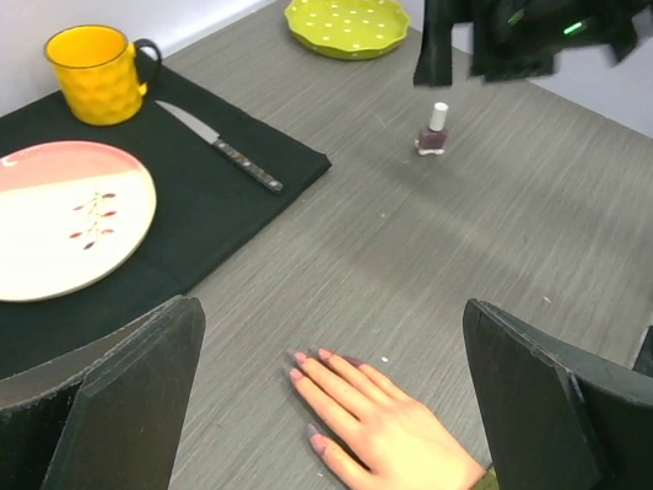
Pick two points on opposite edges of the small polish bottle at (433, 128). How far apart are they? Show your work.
Actual size ≈ 6.8 cm
Opposite edges: (428, 154), (439, 102)
Size in the image = √((439 - 428)² + (154 - 102)²) = 53 px
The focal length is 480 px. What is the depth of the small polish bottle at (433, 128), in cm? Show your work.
Depth = focal length × actual size / size in the image = 480 × 6.8 / 53 = 61.6 cm
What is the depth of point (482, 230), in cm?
54.1
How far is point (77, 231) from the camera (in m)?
0.480
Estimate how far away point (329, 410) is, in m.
0.382
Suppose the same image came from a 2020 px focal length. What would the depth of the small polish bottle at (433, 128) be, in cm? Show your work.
Depth = focal length × actual size / size in the image = 2020 × 6.8 / 53 = 259.2 cm
